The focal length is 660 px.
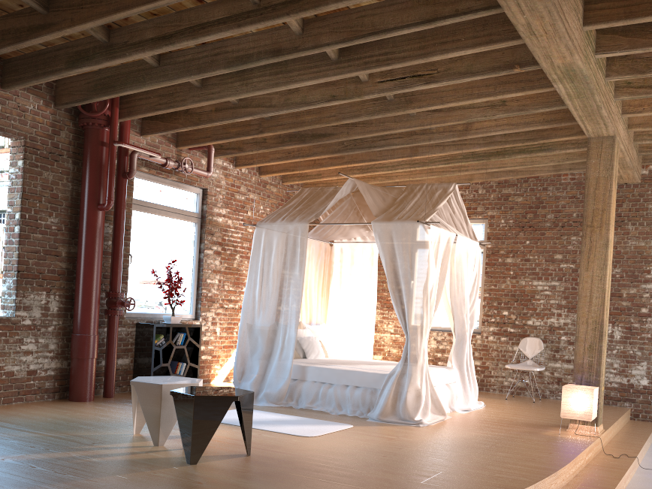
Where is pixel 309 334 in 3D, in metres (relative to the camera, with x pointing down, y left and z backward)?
(1.18, 0.22, -8.64)

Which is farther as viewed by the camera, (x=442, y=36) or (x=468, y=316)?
(x=468, y=316)

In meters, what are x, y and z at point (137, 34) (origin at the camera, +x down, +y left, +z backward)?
(-1.75, 1.58, -5.90)

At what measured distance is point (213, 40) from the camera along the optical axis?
623cm

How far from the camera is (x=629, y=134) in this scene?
772 cm

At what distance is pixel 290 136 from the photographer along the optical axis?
8.61 metres

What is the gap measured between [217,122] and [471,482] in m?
4.98

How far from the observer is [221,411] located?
4667 mm

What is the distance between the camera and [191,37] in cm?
557

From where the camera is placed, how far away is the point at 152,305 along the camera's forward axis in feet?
28.0

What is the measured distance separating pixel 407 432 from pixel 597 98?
3483 mm

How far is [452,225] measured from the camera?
328 inches

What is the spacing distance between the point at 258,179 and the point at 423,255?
4.07m

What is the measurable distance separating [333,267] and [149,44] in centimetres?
454

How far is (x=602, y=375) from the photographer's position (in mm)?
6740

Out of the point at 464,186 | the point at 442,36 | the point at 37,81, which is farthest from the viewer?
the point at 464,186

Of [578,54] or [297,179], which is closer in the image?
[578,54]

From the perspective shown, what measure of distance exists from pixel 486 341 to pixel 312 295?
289cm

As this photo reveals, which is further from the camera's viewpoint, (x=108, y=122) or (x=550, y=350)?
(x=550, y=350)

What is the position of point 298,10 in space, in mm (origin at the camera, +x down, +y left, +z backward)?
(-1693, 200, -5048)

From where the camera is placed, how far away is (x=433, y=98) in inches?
275

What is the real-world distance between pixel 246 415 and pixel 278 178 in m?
6.28

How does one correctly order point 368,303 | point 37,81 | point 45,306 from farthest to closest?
point 368,303 > point 45,306 > point 37,81
